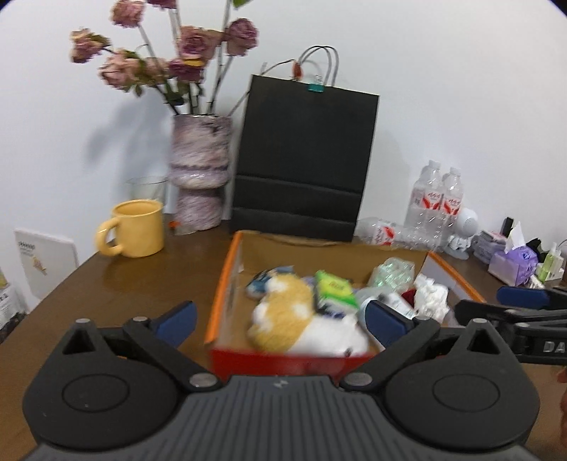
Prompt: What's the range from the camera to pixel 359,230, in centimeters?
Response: 60.2

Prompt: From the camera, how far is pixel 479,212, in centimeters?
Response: 63.6

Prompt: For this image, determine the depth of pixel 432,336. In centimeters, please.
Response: 7.8

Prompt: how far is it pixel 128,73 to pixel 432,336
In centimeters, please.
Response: 49.8

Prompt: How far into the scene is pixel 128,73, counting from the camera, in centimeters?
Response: 32.0

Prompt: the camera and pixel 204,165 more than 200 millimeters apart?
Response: yes

